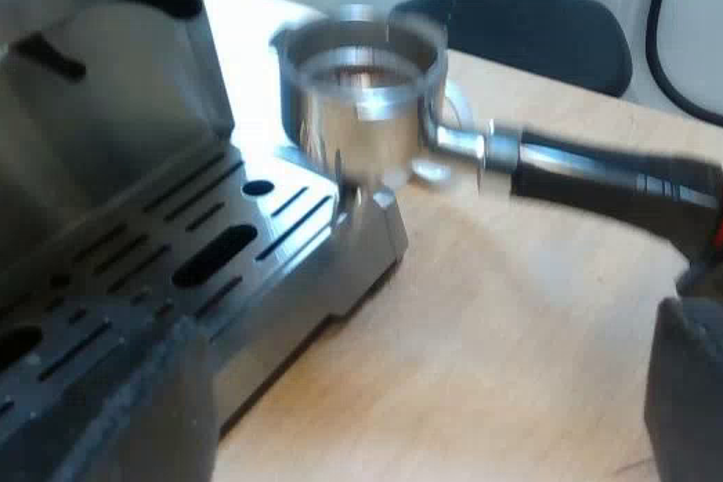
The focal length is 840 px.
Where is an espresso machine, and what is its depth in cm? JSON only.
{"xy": [148, 265], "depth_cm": 42.6}
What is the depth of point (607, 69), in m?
1.08
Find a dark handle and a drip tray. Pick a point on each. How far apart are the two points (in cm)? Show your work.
Dark handle: at (669, 196), depth ≈ 28.0 cm
Drip tray: at (234, 245), depth ≈ 45.2 cm
Difference across the image ≈ 18.3 cm
Depth difference = 45.2 - 28.0 = 17.2 cm
Distance = sqrt(difference across the image^2 + depth difference^2) = sqrt(18.3^2 + 17.2^2) = 25.1 cm
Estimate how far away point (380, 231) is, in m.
0.47
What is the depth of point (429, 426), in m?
0.42
